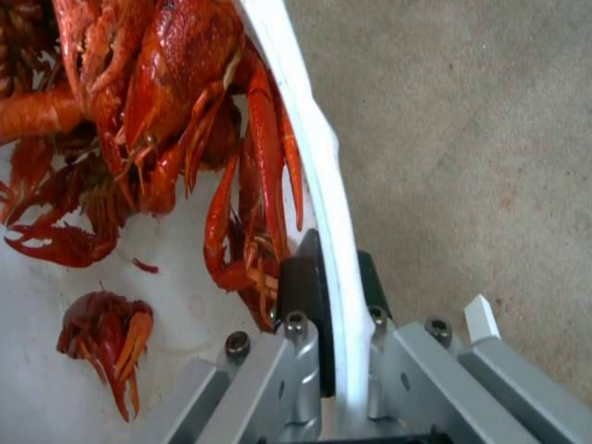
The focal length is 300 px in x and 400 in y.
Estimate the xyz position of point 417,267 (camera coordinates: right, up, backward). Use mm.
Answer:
(274, -76, -685)

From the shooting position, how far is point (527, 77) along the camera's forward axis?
577 millimetres

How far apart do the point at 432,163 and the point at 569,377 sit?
0.469 metres

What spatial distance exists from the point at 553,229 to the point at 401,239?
11.81 inches

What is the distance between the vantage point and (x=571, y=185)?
59.9cm

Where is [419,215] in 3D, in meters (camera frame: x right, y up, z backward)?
(0.271, 0.012, -0.664)

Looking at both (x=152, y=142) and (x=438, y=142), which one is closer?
(x=152, y=142)

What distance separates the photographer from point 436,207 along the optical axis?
25.73 inches

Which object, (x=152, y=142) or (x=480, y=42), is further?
(x=480, y=42)

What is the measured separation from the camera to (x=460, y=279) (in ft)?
2.197

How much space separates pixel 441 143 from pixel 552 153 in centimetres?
20.7

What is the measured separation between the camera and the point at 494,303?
661mm

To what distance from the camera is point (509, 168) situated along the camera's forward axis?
0.611m

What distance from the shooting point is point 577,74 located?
0.561 metres

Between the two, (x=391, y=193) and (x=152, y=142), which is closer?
(x=152, y=142)

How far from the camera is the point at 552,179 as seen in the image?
601mm

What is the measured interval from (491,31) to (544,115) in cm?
16.0

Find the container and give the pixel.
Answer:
[308,142]
